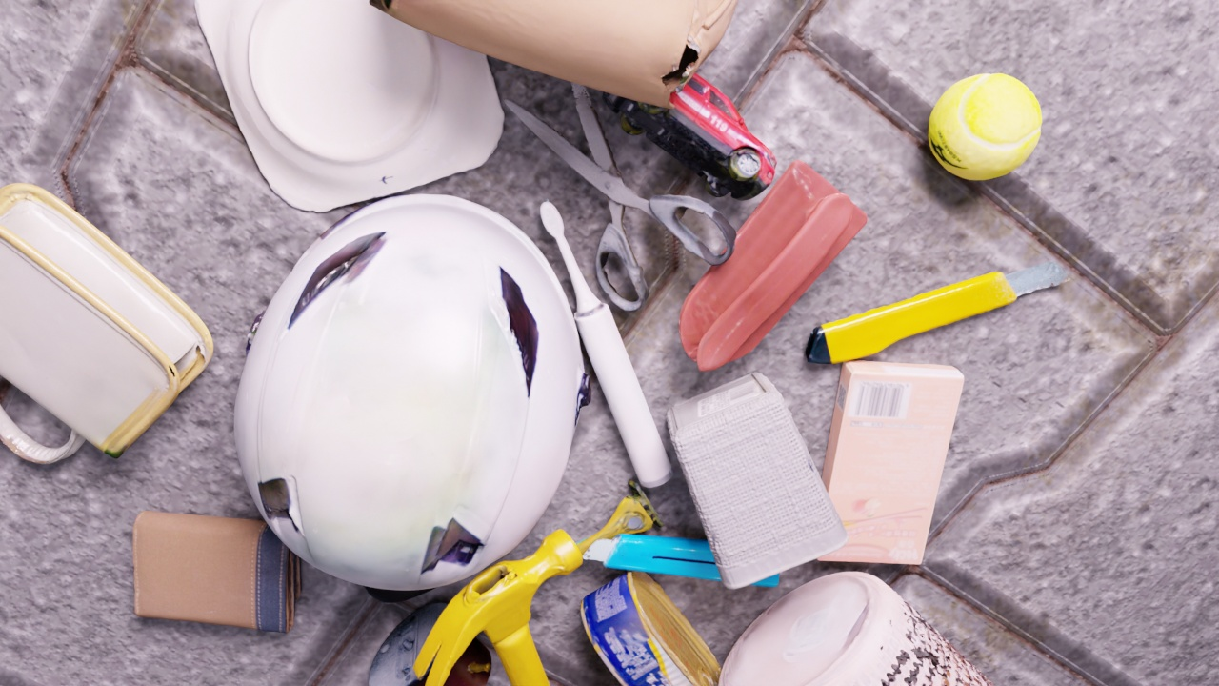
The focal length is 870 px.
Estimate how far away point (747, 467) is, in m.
0.563
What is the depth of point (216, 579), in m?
0.636
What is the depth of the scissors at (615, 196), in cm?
56.3
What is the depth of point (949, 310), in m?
0.610
